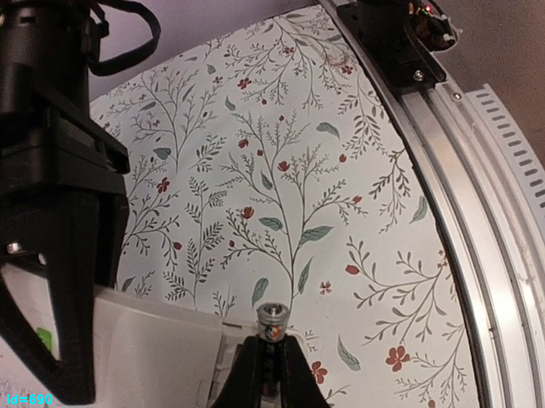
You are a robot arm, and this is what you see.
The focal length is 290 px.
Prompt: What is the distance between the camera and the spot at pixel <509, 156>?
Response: around 0.208 metres

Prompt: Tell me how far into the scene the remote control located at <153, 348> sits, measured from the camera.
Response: around 0.085 metres

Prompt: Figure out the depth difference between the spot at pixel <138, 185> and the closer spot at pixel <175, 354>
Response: around 0.247 metres

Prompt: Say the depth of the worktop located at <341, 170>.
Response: around 0.259 metres

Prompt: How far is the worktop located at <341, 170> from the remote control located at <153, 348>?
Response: around 0.218 metres

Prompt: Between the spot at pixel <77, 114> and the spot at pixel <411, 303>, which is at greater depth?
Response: the spot at pixel <411, 303>

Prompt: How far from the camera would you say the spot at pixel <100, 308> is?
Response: around 0.082 metres

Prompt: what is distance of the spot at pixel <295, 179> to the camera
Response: around 0.270 metres

